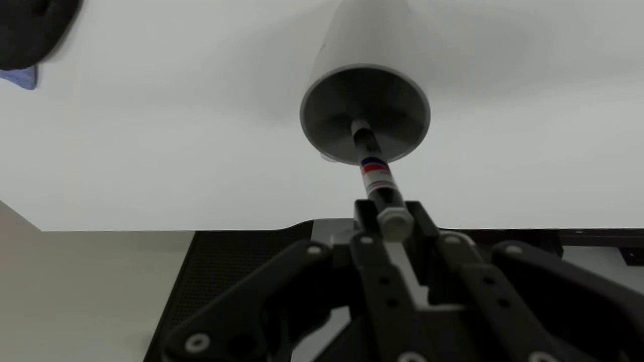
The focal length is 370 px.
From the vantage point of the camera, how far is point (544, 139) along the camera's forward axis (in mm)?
396

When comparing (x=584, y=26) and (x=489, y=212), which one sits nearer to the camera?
(x=584, y=26)

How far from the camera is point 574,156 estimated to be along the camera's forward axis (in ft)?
1.34

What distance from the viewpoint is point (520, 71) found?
0.34m

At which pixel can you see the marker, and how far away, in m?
[376, 173], 0.179 m

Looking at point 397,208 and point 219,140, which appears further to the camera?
point 219,140

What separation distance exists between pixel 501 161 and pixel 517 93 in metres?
0.09

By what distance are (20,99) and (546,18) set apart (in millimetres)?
559

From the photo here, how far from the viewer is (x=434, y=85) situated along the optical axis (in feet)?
1.19

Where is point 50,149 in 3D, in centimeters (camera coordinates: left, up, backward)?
(37.3, 4.7, -50.3)

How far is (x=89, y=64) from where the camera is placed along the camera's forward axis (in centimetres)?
39.0

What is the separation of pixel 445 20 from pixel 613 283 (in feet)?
0.88

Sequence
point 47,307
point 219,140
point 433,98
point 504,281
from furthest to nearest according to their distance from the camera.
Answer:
point 47,307
point 219,140
point 433,98
point 504,281

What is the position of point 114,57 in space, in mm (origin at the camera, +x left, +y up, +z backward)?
(214, 130, -379)

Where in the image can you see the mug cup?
[375, 40]

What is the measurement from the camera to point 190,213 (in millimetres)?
586

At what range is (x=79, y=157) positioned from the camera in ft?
1.67

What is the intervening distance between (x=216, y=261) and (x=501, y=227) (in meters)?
0.57

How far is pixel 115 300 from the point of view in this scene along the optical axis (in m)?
0.89
